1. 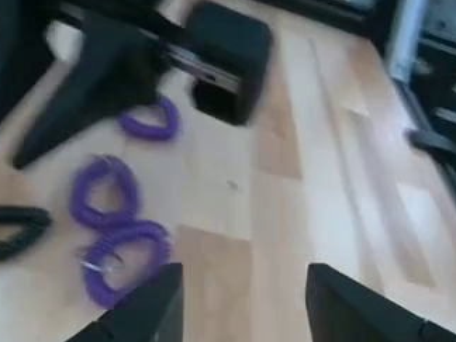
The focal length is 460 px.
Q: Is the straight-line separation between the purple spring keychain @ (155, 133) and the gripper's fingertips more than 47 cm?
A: no
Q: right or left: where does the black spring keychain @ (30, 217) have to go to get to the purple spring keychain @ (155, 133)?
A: right
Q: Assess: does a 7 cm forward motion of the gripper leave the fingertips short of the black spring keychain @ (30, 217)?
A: yes
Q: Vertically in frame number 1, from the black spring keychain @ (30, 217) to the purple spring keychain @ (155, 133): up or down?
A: up
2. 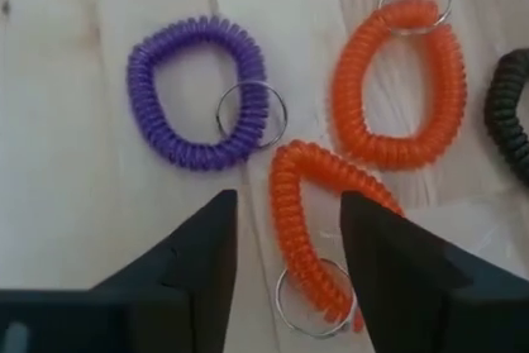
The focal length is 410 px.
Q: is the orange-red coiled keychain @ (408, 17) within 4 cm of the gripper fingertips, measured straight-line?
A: no
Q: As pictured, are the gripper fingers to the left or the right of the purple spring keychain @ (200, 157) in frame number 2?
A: right
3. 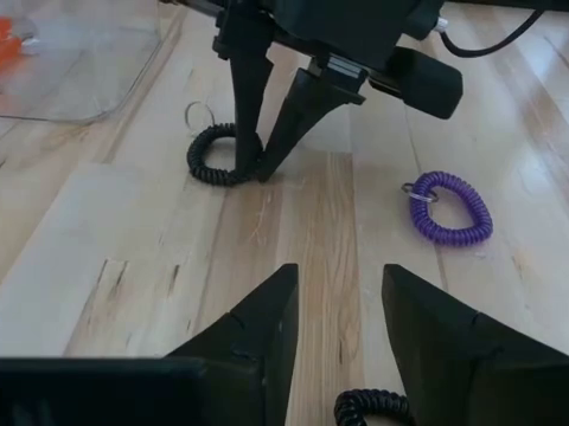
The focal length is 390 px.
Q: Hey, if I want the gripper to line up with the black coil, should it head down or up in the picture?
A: down
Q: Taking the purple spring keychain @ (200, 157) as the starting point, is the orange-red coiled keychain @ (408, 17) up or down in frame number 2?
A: up
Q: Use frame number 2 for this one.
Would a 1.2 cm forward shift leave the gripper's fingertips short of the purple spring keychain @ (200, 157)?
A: yes
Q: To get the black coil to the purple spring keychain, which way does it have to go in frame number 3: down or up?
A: up
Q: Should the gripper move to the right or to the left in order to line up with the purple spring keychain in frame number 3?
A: right
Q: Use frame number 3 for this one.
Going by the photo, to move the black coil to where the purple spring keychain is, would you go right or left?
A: right
